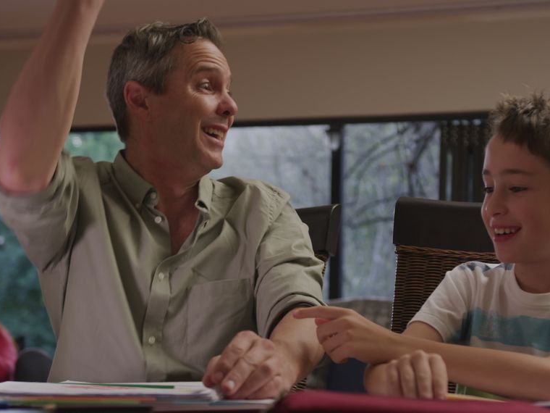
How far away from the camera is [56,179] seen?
1.19 metres

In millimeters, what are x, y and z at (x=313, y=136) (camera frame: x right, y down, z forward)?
(279, -502, 5505)

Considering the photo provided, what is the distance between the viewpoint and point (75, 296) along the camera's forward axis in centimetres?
127

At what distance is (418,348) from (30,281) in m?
5.76

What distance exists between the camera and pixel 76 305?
4.13ft

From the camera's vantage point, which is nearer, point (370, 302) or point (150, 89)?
point (150, 89)

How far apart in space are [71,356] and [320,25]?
4459 mm

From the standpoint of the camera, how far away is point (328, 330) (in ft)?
3.14

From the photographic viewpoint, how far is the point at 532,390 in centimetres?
88

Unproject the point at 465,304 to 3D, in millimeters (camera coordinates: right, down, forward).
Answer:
(319, 164, 1267)

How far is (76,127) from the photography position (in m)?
5.88

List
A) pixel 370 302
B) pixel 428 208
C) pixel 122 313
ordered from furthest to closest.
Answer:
pixel 370 302
pixel 428 208
pixel 122 313

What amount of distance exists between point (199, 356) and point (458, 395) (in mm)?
545

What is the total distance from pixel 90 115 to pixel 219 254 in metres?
4.73

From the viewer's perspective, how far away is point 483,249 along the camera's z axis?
1.42 meters

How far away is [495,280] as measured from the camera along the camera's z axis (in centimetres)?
128

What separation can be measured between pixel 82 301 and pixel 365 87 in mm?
4250

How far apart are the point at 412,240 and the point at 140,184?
0.51m

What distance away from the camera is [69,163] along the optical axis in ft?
4.15

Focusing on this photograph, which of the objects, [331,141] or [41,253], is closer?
[41,253]

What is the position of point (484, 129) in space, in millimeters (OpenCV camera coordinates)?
(1387, -511, 5011)

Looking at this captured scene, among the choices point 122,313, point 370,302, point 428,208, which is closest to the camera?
point 122,313

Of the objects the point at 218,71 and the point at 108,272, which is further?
the point at 218,71
